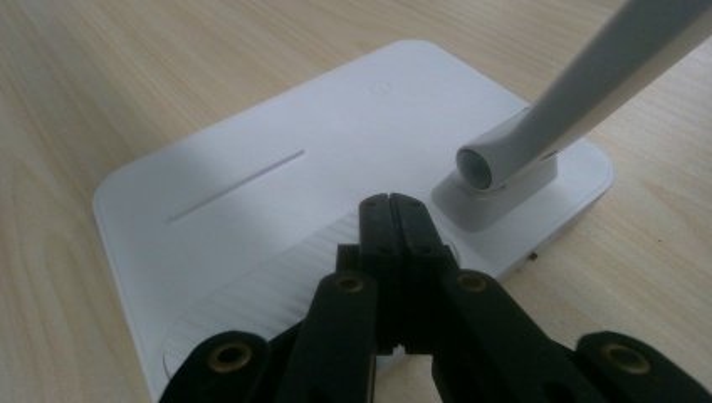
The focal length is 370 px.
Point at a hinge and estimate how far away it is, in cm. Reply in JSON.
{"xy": [479, 168], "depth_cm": 10.4}
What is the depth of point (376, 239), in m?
0.084
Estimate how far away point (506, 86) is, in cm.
18.8
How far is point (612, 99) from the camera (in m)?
0.069
